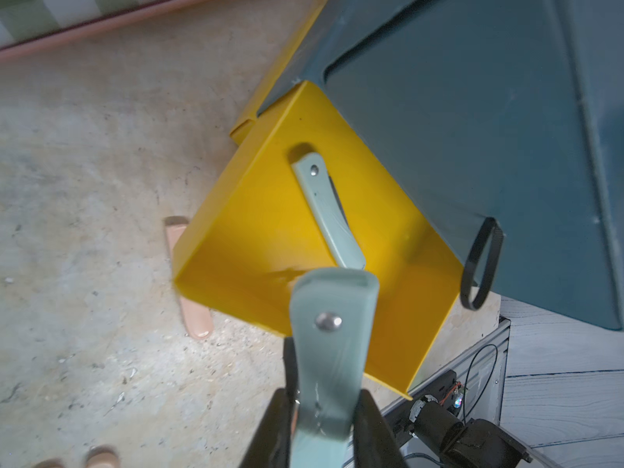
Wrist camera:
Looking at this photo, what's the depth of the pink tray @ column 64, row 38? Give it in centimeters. 16.6 cm
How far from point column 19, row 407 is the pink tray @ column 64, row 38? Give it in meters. 0.237 m
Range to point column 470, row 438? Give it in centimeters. 34.1 cm
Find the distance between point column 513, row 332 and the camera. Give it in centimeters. 58.0 cm
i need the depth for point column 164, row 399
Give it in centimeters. 23.5 cm
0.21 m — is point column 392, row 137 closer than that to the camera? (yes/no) yes
